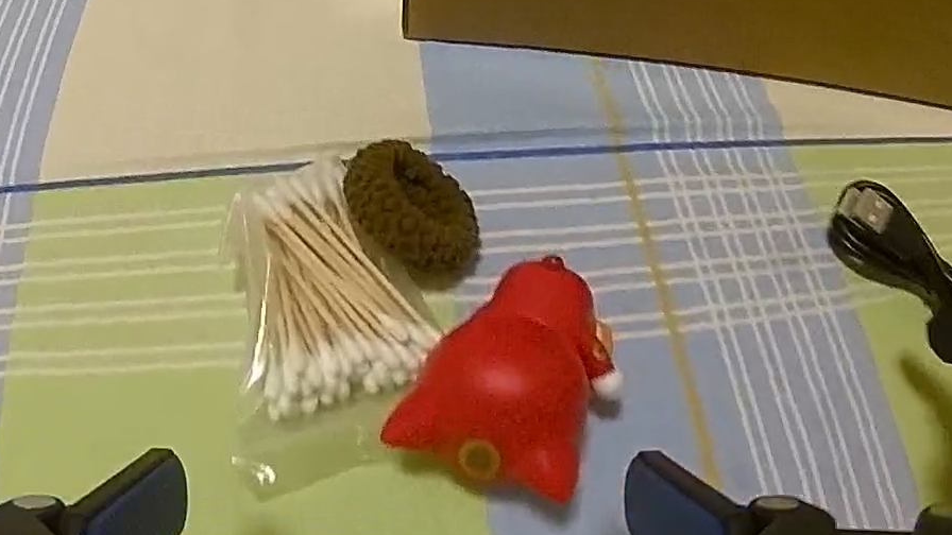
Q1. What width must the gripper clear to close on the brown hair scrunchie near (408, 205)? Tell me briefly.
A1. Approximately 50mm.

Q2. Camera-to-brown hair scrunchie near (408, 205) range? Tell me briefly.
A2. Around 239mm.

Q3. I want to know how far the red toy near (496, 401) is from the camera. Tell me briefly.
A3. 192mm, roughly.

